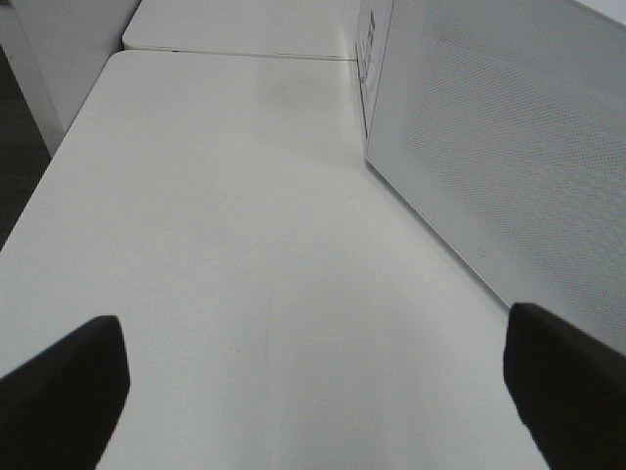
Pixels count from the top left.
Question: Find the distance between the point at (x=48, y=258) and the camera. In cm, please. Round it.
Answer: ~42 centimeters

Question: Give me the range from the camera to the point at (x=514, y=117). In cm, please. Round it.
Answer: ~34 centimeters

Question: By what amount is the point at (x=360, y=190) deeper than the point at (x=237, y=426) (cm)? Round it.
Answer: ~17 centimeters

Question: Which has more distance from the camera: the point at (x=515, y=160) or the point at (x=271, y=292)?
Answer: The point at (x=271, y=292)

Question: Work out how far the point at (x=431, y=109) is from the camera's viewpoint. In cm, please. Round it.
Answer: ~41 centimeters

